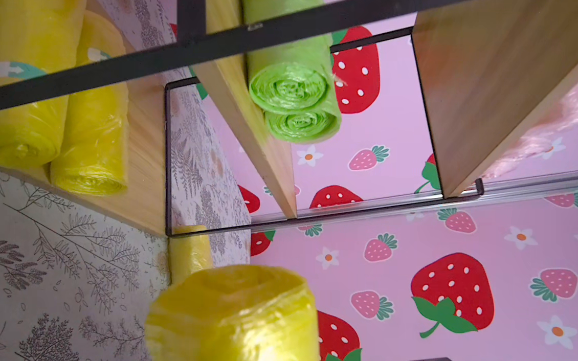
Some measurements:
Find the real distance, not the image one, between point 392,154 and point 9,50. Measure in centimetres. 75.3 centimetres
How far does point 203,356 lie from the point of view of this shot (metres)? 0.062 metres
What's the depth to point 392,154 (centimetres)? 83.1 centimetres
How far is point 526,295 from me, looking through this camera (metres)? 0.763 metres
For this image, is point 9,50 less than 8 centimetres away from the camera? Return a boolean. false
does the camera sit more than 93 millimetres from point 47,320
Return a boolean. true
